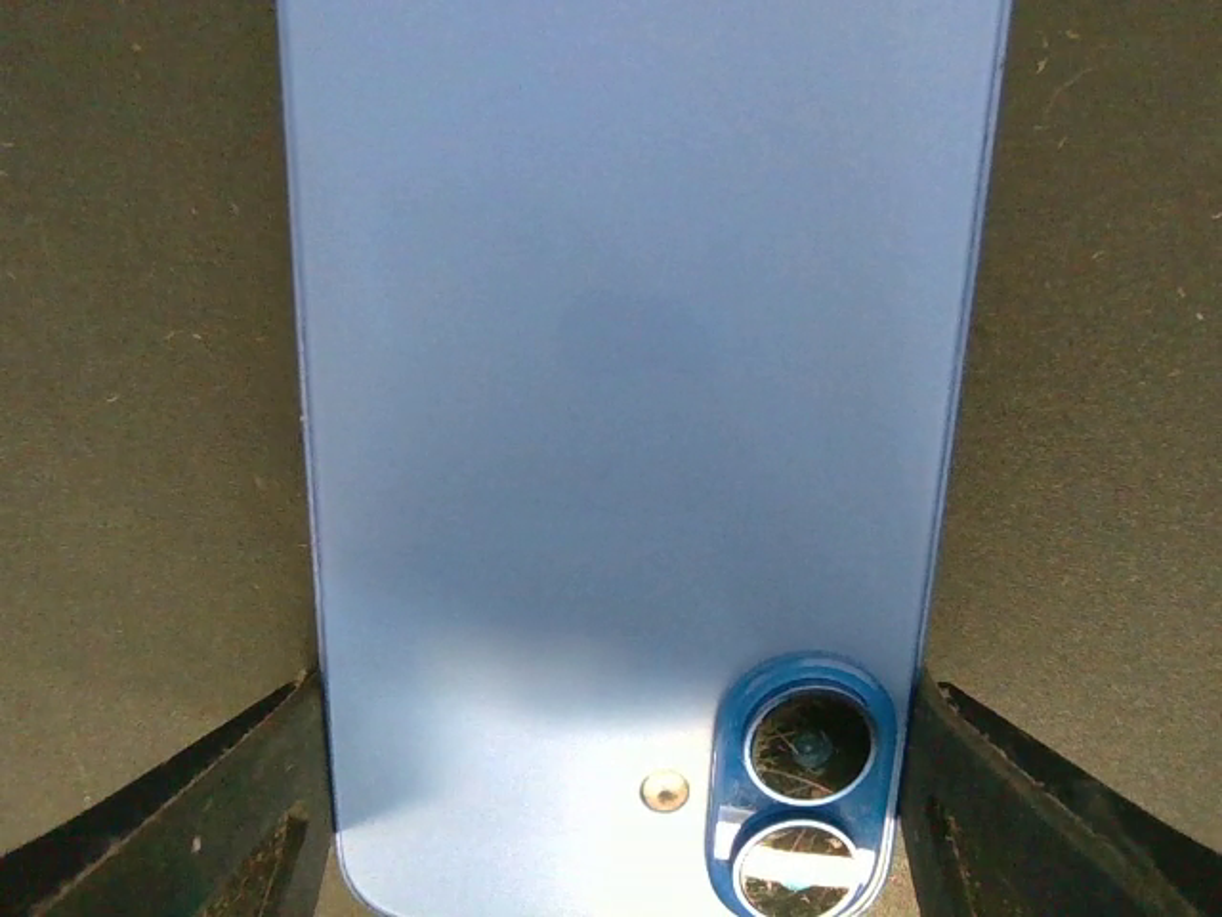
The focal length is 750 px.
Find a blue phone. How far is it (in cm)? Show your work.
Pixel: (631, 383)
Edges: (306, 458), (949, 458)
Span in pixels = 949 − 306 = 643 px
True span ≈ 7.0 cm
Depth = focal length × true span ÷ span in pixels = 750 × 7.0 ÷ 643 = 8.2 cm
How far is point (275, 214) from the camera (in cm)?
8.3
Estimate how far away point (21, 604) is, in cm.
9.4
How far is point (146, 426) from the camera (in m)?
0.09
